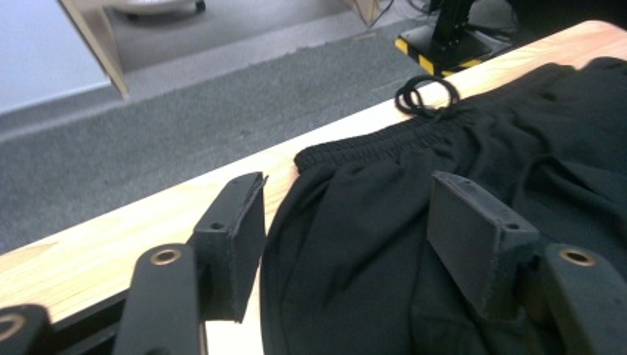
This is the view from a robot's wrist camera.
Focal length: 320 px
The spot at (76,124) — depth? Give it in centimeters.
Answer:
That's 115.2 centimeters.
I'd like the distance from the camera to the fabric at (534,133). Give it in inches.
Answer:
That's 11.8 inches.
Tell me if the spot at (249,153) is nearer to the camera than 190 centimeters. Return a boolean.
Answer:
True
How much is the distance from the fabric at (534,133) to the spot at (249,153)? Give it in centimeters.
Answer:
They're about 88.9 centimeters apart.
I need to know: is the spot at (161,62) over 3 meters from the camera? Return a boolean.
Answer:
False
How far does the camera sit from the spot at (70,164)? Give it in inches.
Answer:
The depth is 41.5 inches.
